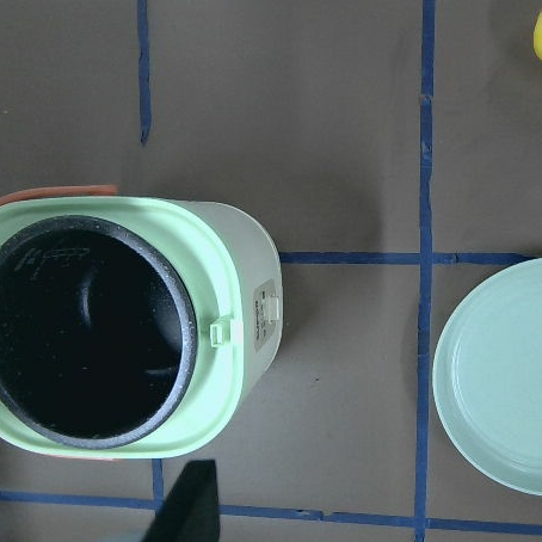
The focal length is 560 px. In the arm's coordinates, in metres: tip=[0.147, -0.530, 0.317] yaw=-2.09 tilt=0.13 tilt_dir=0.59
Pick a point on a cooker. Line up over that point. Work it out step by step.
Cooker: pixel (114, 328)
Where the gripper would land: (401, 313)
Offset right in the image ≈ -0.224 m
Offset up in the image ≈ 0.000 m
Image right, in the arm's axes = (cos(yaw), sin(yaw)) = (cos(-2.09), sin(-2.09)) = (-0.496, -0.868)
Image up, in the arm's axes = (-sin(yaw), cos(yaw)) = (0.868, -0.496)
Move = offset right · image right + offset up · image up = -0.224 · (-0.496, -0.868) + 0.000 · (0.868, -0.496) = (0.111, 0.194) m
Target = tip + move = (0.147, -0.530) + (0.111, 0.194) = (0.258, -0.336) m
Length of the move = √(0.111² + 0.194²) = 0.224 m
Already lined up (within 0.02 m)? 0.224 ≥ 0.02, so no
